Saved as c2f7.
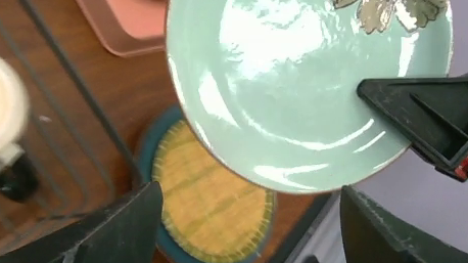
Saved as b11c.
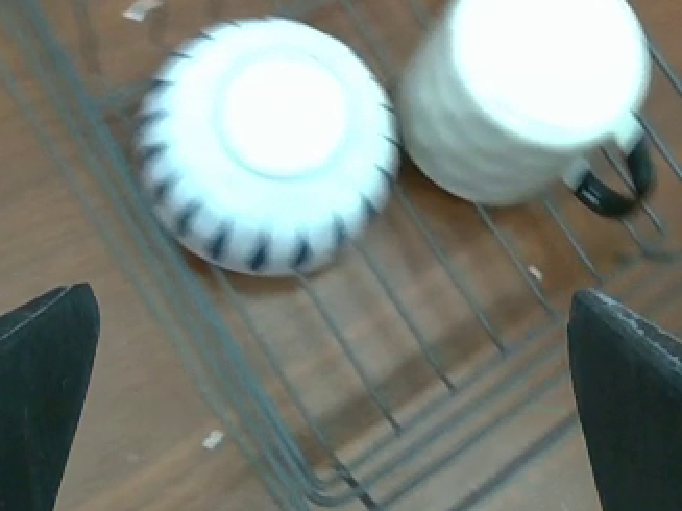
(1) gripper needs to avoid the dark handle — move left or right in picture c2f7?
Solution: Right.
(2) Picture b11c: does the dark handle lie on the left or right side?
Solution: Right.
